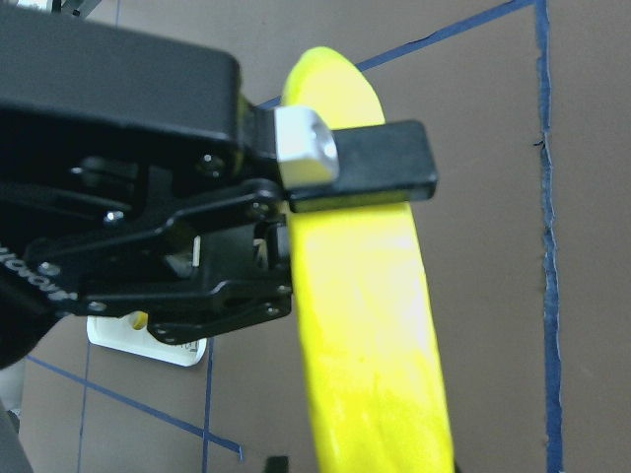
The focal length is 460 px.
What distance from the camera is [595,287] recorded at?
288 mm

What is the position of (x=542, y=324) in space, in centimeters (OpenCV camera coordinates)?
(15.2, 6.1, 30.7)

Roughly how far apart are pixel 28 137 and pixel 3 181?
17 millimetres

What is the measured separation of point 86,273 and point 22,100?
0.06 m

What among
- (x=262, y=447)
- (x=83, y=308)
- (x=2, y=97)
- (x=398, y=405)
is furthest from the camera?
(x=262, y=447)

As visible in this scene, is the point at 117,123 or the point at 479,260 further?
the point at 479,260

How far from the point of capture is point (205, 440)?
22.02 inches

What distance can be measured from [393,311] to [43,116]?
8.5 cm

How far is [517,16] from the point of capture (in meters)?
0.34

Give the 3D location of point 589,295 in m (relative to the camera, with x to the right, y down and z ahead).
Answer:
(0.174, 0.038, 0.290)

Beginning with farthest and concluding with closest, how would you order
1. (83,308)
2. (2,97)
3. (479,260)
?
1. (479,260)
2. (83,308)
3. (2,97)

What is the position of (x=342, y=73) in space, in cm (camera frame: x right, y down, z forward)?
(0.8, -4.8, 13.4)

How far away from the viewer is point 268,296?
0.15 metres

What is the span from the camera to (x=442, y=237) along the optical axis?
366 mm

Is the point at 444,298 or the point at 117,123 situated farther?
the point at 444,298

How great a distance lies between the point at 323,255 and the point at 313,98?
4.5cm

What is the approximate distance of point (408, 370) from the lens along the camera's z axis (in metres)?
0.11

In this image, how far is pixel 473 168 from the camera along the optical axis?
0.35m

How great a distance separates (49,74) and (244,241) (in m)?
0.07

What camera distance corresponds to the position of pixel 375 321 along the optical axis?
112 mm

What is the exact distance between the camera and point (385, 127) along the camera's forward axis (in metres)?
0.12

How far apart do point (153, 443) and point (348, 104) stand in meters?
0.66

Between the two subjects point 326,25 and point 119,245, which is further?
point 326,25
